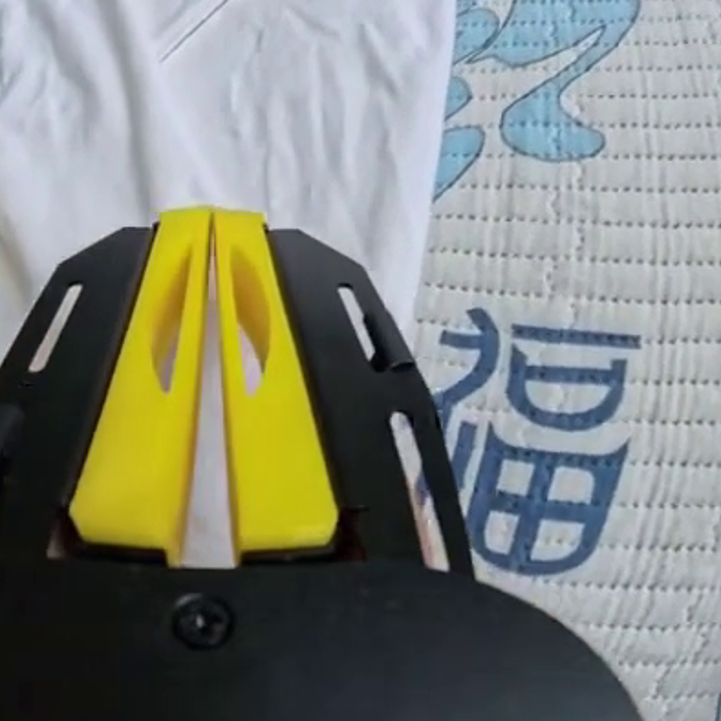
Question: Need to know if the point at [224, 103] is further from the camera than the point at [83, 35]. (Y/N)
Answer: N

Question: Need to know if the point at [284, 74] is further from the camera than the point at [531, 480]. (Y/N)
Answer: Y

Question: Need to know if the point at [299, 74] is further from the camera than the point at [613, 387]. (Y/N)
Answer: Y

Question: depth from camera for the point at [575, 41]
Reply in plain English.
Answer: The depth at the point at [575, 41] is 0.297 meters.

